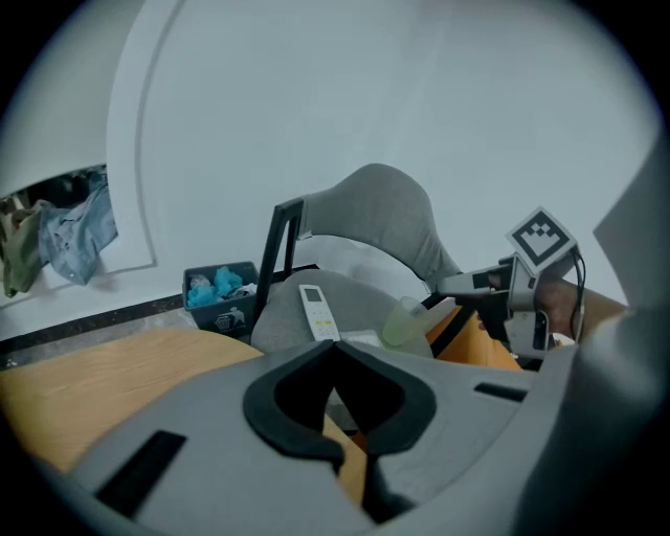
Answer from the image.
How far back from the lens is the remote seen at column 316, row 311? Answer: It's roughly 31.4 centimetres from the lens.
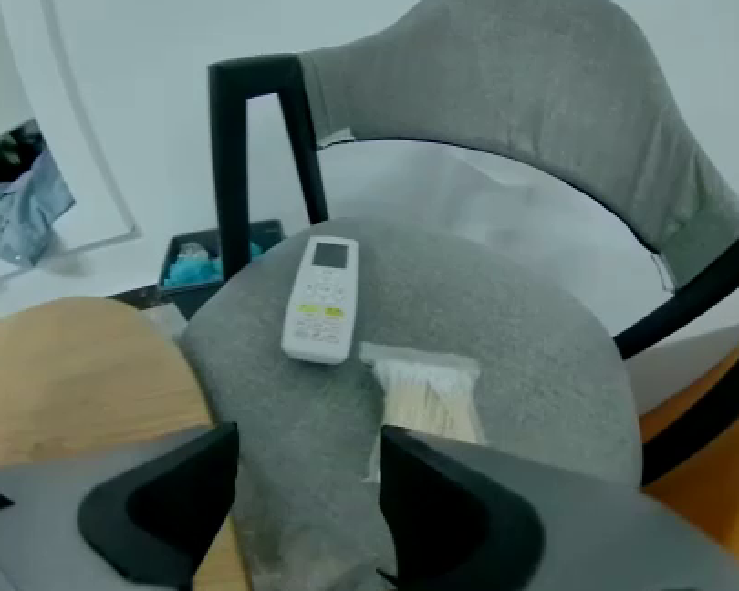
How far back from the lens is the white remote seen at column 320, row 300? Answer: It's roughly 22.0 centimetres from the lens.
